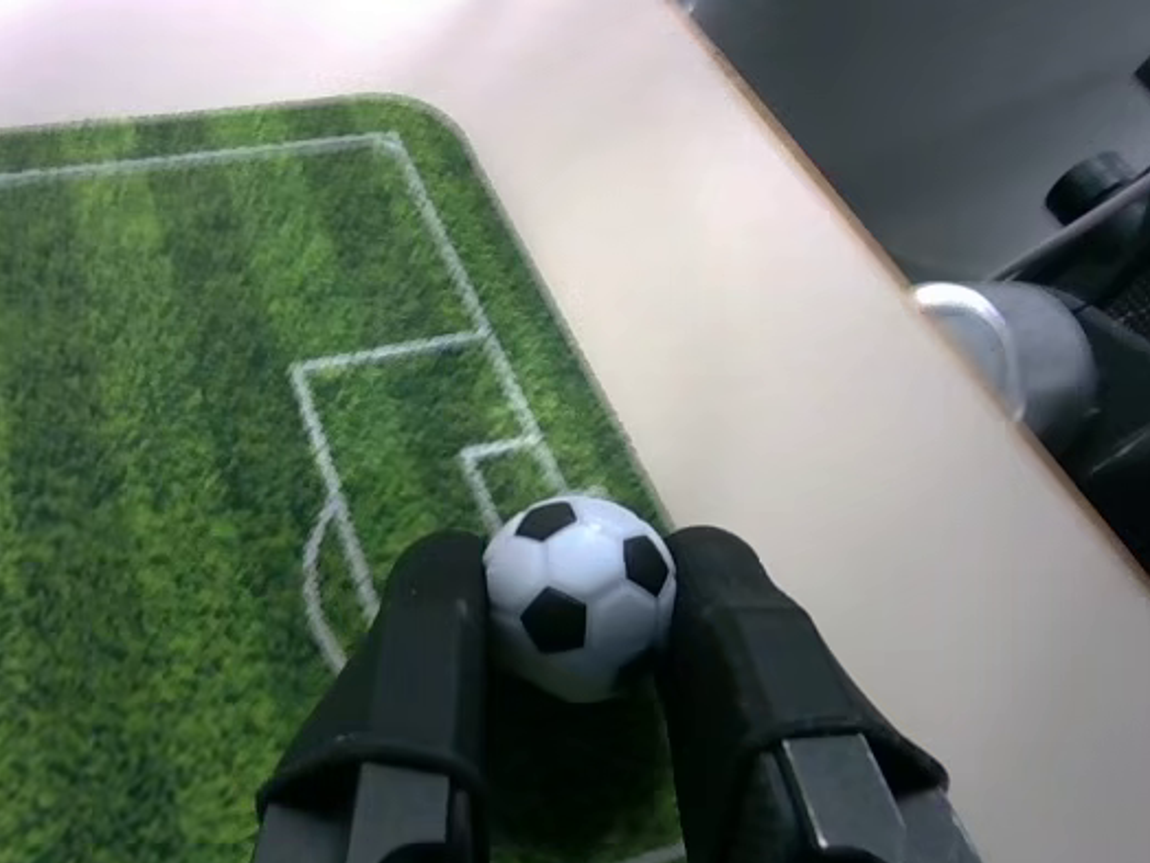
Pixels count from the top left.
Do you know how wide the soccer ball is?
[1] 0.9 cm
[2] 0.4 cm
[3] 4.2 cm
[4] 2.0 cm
[4]
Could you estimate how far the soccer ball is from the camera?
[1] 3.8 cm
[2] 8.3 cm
[2]
